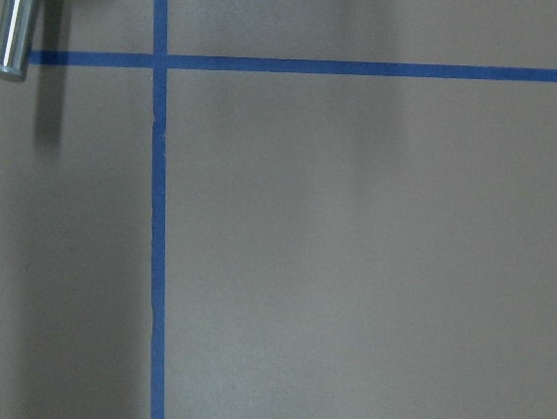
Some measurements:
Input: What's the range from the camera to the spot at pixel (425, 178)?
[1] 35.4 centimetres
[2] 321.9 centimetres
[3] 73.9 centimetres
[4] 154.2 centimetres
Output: 1
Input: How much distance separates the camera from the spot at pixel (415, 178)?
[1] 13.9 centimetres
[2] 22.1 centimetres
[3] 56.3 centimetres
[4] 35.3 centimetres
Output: 4
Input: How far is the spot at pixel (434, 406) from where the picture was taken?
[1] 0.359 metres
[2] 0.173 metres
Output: 1
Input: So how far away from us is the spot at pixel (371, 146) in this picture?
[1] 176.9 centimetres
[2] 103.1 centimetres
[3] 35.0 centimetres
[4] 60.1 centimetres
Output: 3
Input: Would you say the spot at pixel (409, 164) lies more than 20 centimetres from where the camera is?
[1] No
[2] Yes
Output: 2
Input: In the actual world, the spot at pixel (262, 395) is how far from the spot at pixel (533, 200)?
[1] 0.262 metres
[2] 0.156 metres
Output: 1
